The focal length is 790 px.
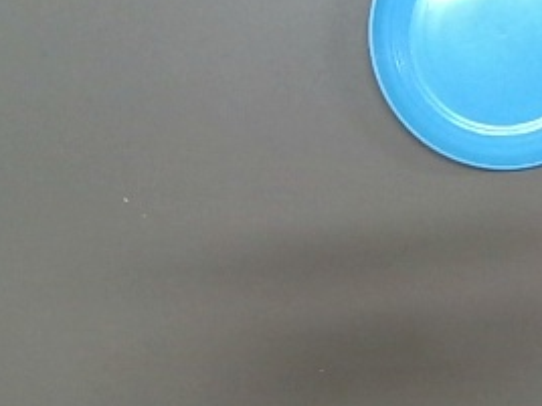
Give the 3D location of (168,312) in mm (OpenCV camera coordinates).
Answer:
(-76, 84, 639)

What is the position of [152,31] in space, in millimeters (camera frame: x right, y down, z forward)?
(-85, -128, 601)

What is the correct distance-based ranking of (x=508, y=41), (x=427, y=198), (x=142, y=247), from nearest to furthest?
(x=508, y=41) < (x=427, y=198) < (x=142, y=247)

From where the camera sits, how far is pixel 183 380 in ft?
2.12

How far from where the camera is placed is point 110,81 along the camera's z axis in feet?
2.01

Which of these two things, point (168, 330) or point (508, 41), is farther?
point (168, 330)

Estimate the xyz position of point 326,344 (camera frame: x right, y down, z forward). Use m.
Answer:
(0.045, 0.110, 0.623)

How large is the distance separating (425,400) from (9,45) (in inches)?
16.44

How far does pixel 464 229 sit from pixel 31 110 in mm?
339

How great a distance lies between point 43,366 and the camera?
2.178 ft

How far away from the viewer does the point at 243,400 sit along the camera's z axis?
2.107ft

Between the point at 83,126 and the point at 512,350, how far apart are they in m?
0.37

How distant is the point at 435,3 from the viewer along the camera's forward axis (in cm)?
55.3

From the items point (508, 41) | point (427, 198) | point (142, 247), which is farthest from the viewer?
point (142, 247)

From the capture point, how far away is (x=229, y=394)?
643mm

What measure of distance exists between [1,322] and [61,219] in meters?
0.10

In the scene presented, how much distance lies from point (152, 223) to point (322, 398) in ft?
0.63

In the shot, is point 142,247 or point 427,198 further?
point 142,247

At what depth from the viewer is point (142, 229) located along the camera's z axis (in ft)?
2.07

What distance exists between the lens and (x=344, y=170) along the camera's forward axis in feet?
1.96

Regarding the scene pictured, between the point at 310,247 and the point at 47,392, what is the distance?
24.0 cm

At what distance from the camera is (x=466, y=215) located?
1.925ft
